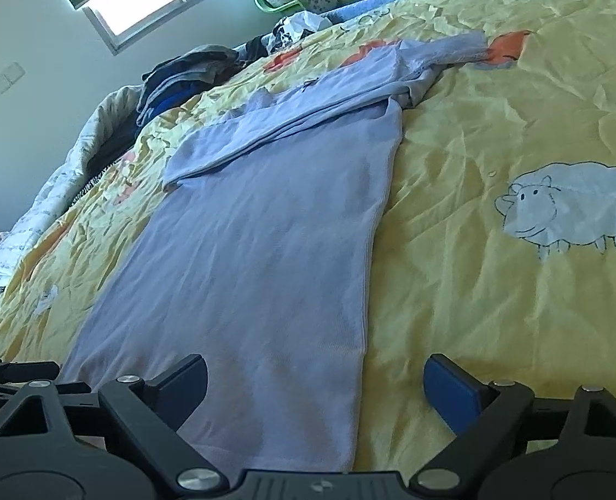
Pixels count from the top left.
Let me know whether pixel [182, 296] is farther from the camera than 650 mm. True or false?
False
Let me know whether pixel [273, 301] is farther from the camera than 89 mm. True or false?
True
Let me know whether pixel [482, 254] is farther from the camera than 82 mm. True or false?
True
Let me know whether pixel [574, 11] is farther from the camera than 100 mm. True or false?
True
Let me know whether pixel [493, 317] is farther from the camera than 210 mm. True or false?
False
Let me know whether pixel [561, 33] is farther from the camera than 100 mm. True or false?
True
